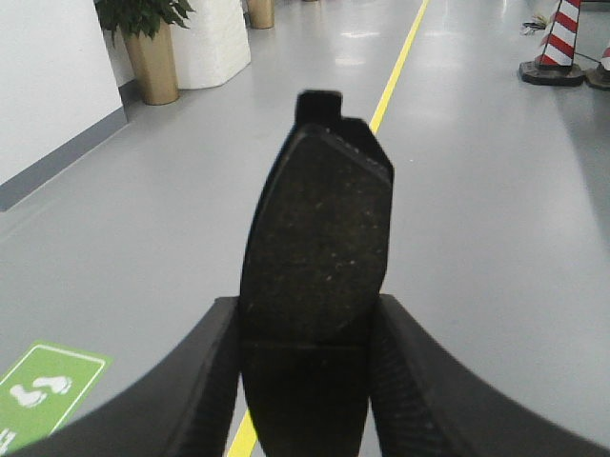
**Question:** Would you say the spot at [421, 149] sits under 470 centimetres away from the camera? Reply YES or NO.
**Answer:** YES

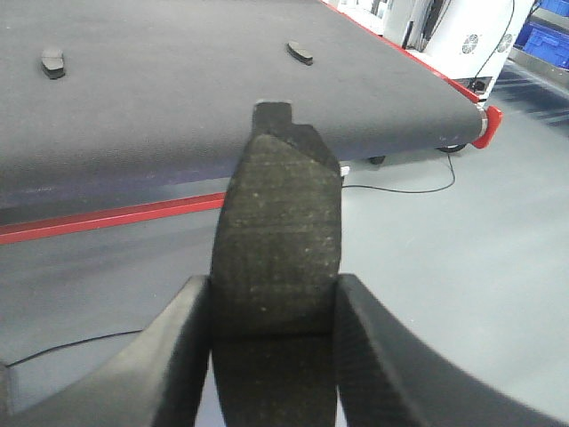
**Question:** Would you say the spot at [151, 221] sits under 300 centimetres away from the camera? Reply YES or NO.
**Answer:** YES

